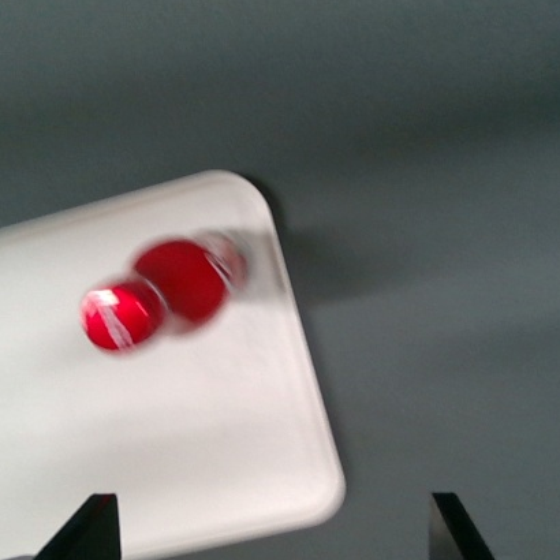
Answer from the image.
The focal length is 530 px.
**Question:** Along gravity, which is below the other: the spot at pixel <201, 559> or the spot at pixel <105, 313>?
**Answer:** It's the spot at pixel <201, 559>.

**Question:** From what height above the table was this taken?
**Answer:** It's 0.365 meters up.

